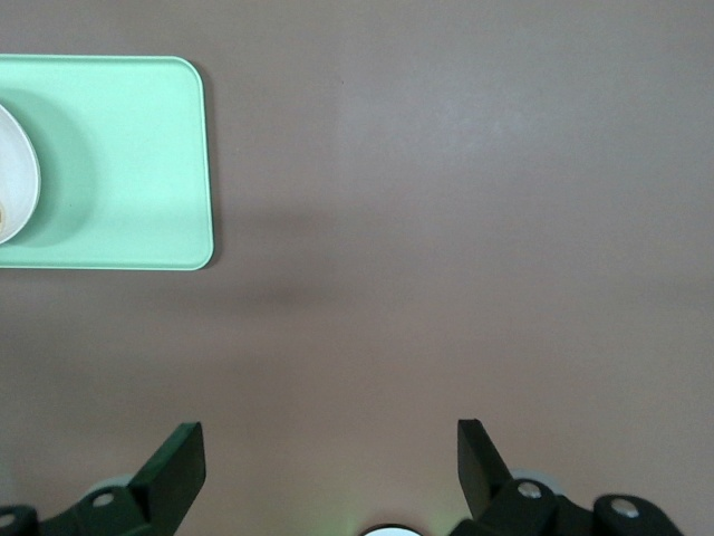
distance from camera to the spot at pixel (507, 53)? 51.3 cm
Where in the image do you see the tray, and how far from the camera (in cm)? (123, 158), 55.2 cm
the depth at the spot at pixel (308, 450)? 65.1 cm
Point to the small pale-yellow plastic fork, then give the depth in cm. not visible
